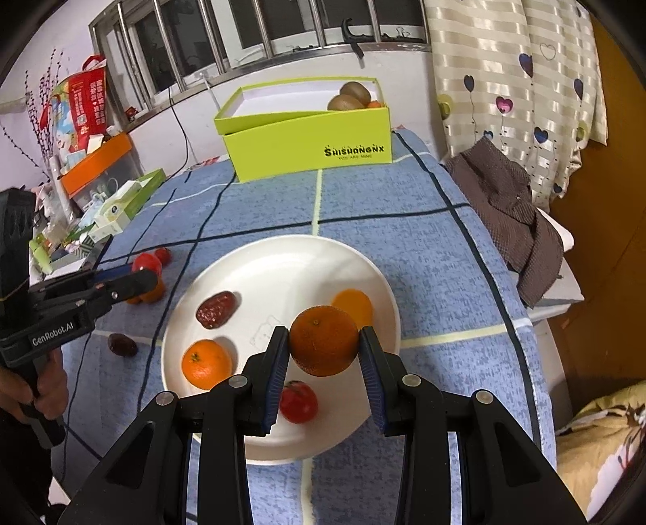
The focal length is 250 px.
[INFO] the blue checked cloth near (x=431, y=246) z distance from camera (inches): 8.9
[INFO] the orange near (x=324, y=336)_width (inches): 1.2
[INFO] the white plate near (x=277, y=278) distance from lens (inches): 9.2
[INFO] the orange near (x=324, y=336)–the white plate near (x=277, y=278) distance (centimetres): 13.6
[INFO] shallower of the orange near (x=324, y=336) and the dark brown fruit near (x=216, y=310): orange
